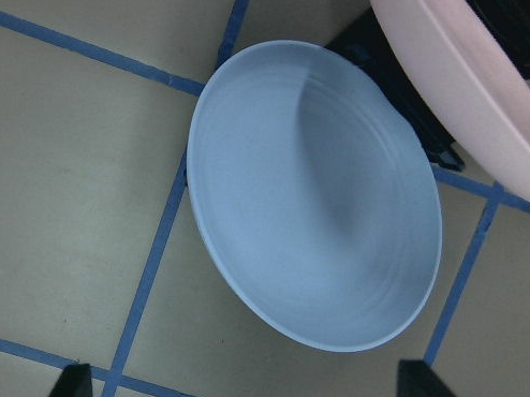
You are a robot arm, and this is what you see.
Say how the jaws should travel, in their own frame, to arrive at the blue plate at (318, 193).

2.7 inches right, then 1.4 inches up, then 7.9 inches forward

